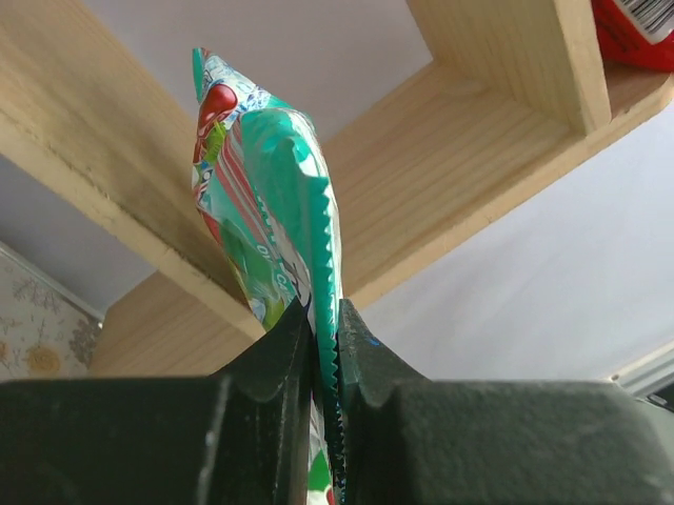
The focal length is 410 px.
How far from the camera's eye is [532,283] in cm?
54.7

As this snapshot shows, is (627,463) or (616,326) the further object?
(616,326)

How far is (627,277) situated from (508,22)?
50.3 centimetres

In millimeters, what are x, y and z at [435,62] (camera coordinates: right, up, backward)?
(94, 171, -363)

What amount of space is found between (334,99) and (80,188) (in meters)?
0.269

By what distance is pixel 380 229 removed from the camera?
0.261 meters

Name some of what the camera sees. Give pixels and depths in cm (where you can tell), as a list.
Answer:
- bag [263,189]
- shelf boards [463,159]: 25.7 cm

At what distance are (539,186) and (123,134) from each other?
0.746 ft

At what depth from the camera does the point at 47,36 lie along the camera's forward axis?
214 mm

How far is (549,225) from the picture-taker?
49.9 centimetres

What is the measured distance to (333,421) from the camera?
0.106 meters

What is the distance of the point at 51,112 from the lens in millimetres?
177

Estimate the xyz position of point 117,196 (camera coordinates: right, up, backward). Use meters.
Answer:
(-0.094, 0.027, -0.182)

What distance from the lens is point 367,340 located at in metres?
0.100

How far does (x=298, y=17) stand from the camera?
0.350 m

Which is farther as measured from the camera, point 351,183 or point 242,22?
point 242,22

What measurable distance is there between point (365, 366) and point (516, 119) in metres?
0.225

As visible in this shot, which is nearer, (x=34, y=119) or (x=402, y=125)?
(x=34, y=119)
